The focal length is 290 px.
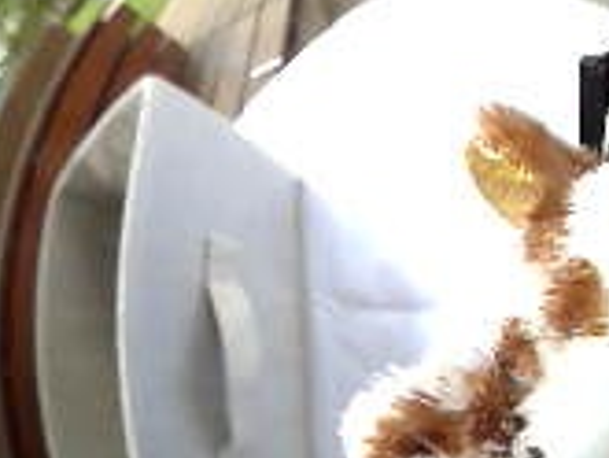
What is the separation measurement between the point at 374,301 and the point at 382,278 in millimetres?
19

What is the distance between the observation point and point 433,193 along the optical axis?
0.223m

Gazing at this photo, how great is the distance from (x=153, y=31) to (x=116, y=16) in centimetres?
20.5

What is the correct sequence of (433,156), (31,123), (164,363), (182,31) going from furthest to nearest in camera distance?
1. (182,31)
2. (31,123)
3. (433,156)
4. (164,363)

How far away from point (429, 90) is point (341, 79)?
10.1 centimetres

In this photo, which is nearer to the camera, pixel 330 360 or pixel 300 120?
pixel 330 360

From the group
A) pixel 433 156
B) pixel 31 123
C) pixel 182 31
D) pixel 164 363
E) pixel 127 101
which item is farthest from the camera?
pixel 182 31

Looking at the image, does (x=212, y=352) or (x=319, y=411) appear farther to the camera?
(x=319, y=411)

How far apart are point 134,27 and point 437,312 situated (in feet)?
5.359

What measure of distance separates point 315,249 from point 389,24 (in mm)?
277

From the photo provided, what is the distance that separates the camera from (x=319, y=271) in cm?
24.4

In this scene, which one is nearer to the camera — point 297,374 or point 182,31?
point 297,374

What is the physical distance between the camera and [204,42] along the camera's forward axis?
130.4 centimetres

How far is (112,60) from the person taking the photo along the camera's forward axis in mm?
960

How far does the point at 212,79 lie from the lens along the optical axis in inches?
43.60

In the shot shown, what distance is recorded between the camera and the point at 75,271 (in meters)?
0.247

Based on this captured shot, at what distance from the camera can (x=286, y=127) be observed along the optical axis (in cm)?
31.9

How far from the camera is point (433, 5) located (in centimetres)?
26.5

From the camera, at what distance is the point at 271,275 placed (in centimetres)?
19.3

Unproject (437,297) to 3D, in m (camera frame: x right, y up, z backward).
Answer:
(0.100, -0.050, -0.202)

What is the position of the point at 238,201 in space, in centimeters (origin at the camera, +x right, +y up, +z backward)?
(-4.2, 1.8, -17.9)

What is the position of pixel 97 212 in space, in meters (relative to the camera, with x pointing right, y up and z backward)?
(-0.236, 0.021, -0.276)

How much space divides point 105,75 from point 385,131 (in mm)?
1252
